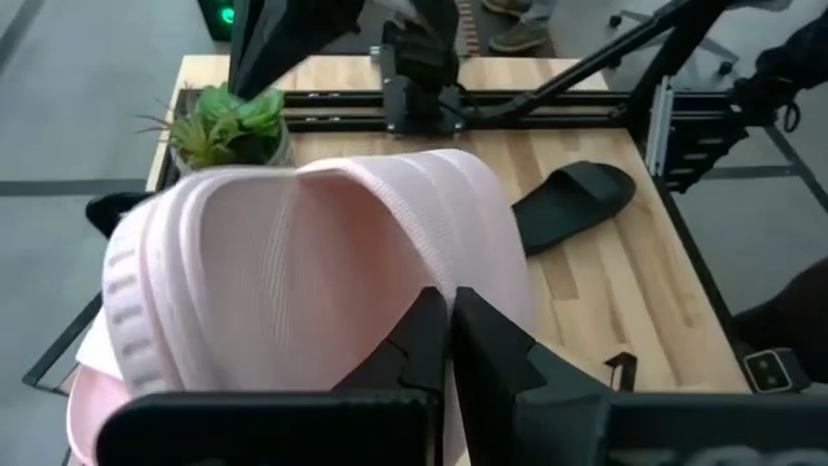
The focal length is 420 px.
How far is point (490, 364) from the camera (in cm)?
6.9
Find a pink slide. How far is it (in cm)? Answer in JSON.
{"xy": [272, 264], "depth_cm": 12.8}
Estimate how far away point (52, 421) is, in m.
1.178
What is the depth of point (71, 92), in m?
1.847
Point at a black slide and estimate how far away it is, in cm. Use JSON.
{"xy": [585, 193], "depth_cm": 57.9}
